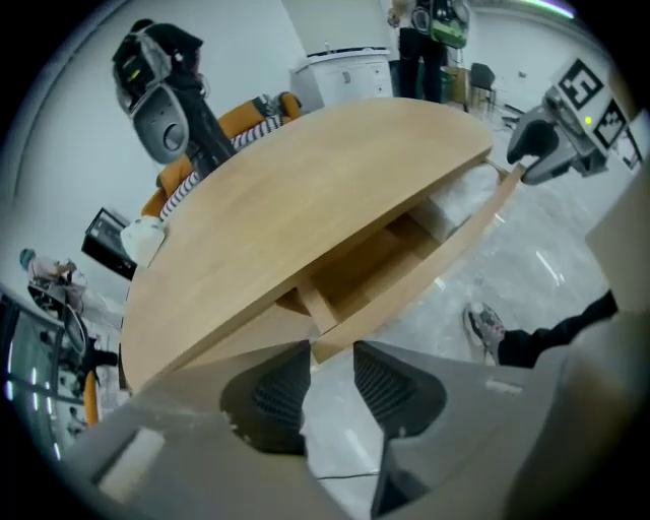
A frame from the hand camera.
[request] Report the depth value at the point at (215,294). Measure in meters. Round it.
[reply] 0.12m
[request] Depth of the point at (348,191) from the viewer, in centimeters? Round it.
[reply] 13cm
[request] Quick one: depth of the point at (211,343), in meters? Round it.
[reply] 0.11m
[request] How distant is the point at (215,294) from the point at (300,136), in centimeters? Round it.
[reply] 32cm
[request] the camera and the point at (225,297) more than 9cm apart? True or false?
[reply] true
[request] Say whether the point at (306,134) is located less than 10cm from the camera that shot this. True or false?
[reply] false
